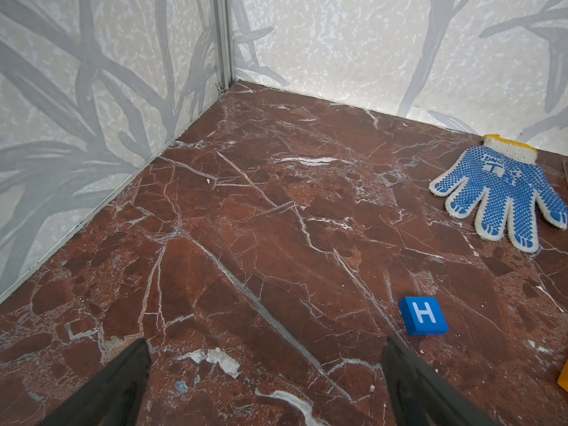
The glove would end up on which side, right or left, if the picture were turned through 180°?
Answer:
left
To place a caption next to the blue cube located at 421,311 inside the gap between the blue cube located at 421,311 and the gripper, should it sit to the right or left of the blue cube located at 421,311?
Answer:
left
Pulled directly away from the camera, would the blue cube located at 421,311 lead the way ahead of the glove?
Answer:
no
If a function returns true when its first argument is farther from the camera, does `check(the glove, the blue cube located at 421,311)` return true?
Answer:
yes
To tow the glove further from the centre of the photo, which side of it should the rope be tied to, left or right?
Answer:
right
